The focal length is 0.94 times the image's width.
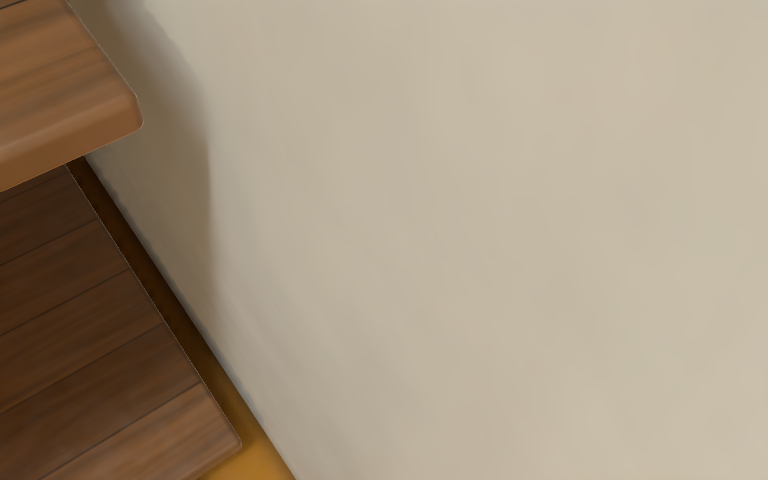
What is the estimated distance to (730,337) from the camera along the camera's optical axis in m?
0.220

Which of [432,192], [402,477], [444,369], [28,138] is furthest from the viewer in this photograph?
[402,477]

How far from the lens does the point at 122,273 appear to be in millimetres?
1390

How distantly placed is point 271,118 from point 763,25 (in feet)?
1.127

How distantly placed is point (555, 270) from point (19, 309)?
50.87 inches

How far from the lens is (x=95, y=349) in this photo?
4.283 ft

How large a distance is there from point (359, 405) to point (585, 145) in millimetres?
458

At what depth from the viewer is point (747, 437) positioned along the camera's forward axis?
0.235 m

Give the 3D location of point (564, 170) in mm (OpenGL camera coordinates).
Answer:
(61, 24, -246)

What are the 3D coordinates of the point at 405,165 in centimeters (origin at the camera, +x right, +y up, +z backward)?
(1.0, 3.5, -34.3)

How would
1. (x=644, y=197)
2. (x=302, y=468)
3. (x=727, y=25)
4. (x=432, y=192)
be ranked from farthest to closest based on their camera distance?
(x=302, y=468), (x=432, y=192), (x=644, y=197), (x=727, y=25)

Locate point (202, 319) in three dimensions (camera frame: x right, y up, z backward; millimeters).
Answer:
(-324, -142, -1293)

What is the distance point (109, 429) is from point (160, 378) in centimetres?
11.7

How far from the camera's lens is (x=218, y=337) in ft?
4.035

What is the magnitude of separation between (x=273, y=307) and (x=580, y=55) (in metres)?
0.571

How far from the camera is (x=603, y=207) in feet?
0.784

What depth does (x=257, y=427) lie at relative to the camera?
134.4 cm

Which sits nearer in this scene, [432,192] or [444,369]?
[432,192]

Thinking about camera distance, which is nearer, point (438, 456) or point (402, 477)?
point (438, 456)

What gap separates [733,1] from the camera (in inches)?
6.54

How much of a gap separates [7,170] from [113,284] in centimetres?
92.6

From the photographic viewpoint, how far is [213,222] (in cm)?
78.7

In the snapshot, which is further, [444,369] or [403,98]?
[444,369]
